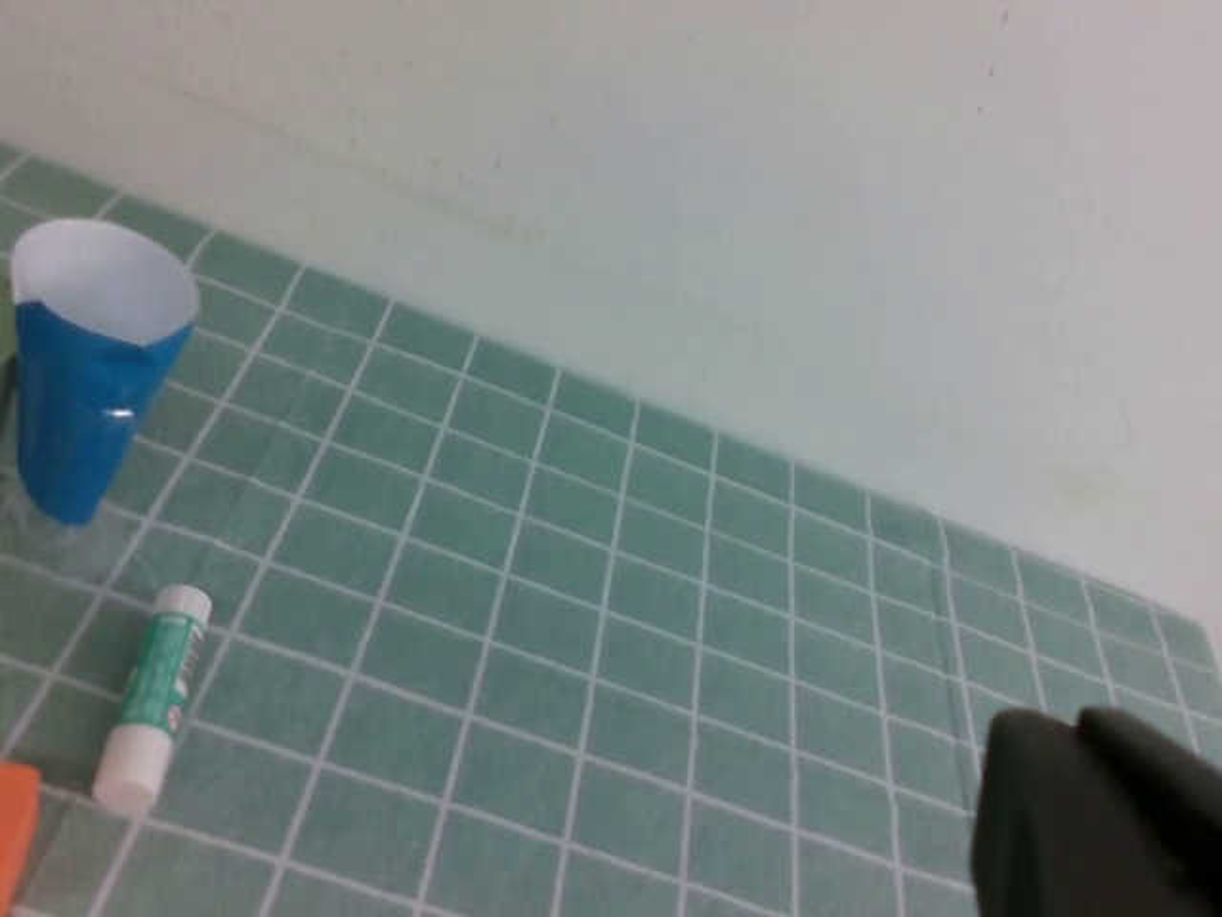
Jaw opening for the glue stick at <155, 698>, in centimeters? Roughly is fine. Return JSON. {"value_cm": 2}
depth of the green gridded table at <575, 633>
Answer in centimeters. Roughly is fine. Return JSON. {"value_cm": 52}
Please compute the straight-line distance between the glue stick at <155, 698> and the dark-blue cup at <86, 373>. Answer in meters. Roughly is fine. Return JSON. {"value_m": 0.11}
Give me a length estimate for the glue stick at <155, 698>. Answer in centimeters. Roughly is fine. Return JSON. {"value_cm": 9}
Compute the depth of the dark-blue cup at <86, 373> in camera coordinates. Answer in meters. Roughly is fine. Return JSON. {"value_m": 0.36}
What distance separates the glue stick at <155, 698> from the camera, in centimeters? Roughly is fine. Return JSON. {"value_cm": 40}
